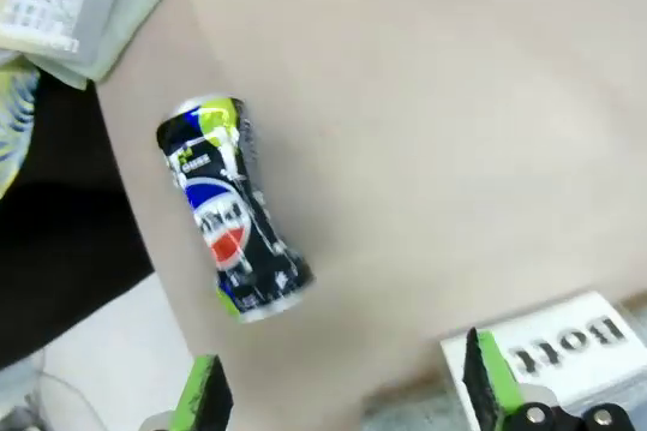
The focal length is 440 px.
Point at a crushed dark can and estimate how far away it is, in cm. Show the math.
Position in the image: (228, 213)
Opposite edges: (192, 102), (277, 313)
Apparent span = √((277 − 192)² + (313 − 102)²) = 227 px
Physical span ≈ 11.3 cm
Distance = focal length × physical span ÷ apparent span = 440 × 11.3 ÷ 227 = 21.9 cm
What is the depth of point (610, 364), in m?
0.19
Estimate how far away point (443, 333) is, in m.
0.26
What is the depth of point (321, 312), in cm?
26.3
